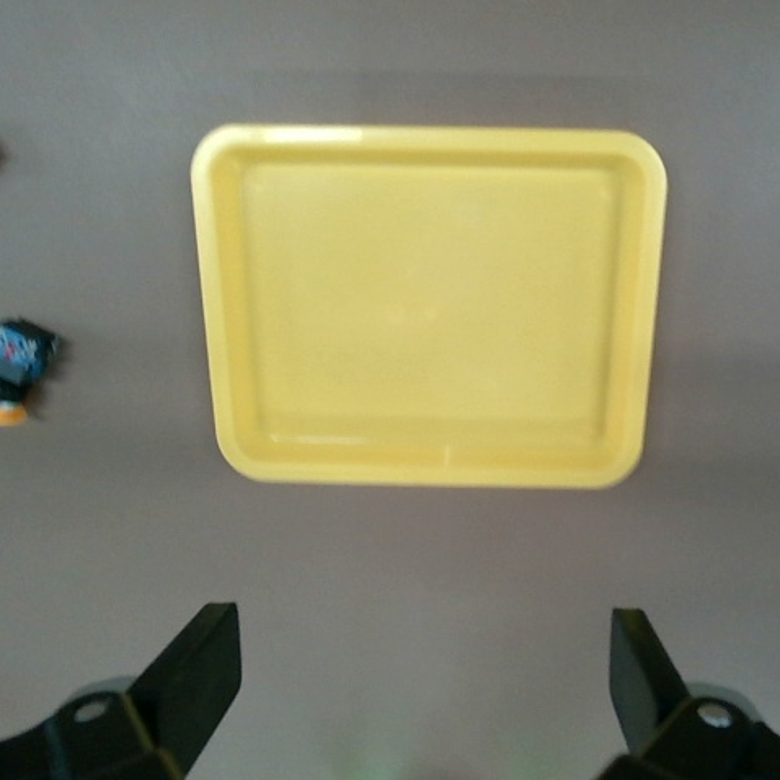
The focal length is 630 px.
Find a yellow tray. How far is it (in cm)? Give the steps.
Position in the image: (428, 297)
Opposite edges: (204, 302), (654, 309)
Span in pixels = sqrt((654 - 204)^2 + (309 - 302)^2) = 450 px
Physical span ≈ 33.5 cm
Depth = focal length * physical span / span in pixels = 630 * 33.5 / 450 = 46.9 cm
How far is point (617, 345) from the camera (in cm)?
49.2
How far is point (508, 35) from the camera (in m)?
0.44
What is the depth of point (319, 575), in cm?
55.6
